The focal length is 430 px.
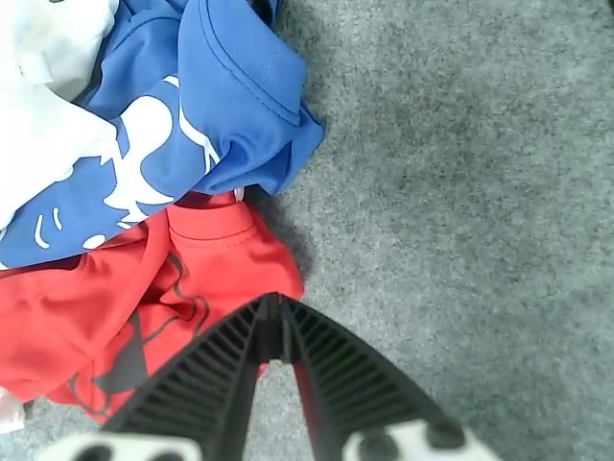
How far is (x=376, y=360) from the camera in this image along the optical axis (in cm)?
9.9

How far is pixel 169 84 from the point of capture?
20.9 cm

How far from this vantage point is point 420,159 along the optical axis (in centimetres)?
23.8

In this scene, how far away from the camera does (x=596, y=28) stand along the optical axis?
22.5 centimetres

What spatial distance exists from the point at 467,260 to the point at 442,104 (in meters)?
0.09

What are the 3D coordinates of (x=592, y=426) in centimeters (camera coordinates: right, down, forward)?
(15.4, 10.5, 23.2)

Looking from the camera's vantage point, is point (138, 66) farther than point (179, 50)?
Yes

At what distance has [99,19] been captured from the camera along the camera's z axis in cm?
22.5

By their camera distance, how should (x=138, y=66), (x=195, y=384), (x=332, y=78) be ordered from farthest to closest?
(x=332, y=78) → (x=138, y=66) → (x=195, y=384)

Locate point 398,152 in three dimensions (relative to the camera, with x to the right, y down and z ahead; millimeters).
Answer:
(51, -43, 239)

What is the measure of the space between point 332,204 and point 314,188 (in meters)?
0.01

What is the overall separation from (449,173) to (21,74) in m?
0.21

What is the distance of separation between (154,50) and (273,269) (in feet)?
0.41

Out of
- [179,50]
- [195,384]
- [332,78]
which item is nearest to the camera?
[195,384]

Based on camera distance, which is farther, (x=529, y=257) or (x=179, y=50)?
(x=529, y=257)

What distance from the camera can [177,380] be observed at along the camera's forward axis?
0.308 ft

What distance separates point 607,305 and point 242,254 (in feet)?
0.64

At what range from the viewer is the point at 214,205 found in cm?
21.0

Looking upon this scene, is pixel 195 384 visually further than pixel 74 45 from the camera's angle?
No

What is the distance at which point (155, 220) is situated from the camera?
0.728ft

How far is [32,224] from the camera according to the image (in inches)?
8.59

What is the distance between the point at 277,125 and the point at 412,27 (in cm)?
10.8

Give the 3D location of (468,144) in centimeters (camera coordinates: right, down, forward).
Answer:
(8.8, -4.7, 23.5)
